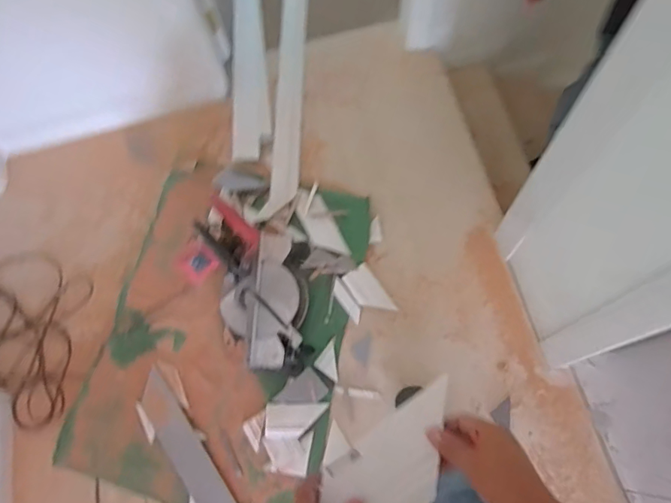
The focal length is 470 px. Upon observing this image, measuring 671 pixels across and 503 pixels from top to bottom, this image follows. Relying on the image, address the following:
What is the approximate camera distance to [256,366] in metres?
1.39

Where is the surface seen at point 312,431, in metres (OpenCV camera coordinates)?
(-0.066, 0.533, 1.370)

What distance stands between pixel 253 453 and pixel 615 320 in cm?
102.2

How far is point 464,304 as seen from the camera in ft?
4.99

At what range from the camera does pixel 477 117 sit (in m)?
2.04

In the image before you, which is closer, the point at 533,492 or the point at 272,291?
the point at 533,492

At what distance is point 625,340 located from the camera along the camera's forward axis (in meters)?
1.10

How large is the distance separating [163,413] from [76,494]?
12.50 inches

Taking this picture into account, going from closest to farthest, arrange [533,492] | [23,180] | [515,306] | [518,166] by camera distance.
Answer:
[533,492]
[515,306]
[23,180]
[518,166]

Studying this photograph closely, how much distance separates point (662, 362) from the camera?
1009mm

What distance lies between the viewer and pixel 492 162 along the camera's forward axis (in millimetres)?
2071

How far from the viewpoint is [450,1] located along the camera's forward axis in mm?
1643

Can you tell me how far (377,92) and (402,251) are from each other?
63.7 centimetres

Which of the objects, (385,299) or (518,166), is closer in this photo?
(385,299)

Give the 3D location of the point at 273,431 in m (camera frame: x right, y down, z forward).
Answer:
(-0.181, 0.533, 1.367)

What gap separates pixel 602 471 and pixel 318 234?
1086mm

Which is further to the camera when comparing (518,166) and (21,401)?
(518,166)

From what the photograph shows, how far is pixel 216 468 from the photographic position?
134.8cm

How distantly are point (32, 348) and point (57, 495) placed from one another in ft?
1.49

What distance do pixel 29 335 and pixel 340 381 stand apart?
39.35 inches

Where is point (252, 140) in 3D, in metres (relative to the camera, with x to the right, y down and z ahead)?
(-0.298, -0.392, 1.713)

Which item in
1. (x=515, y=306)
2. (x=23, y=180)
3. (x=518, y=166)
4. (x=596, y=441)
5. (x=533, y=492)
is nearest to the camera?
(x=533, y=492)

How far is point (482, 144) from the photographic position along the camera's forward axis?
2.07m
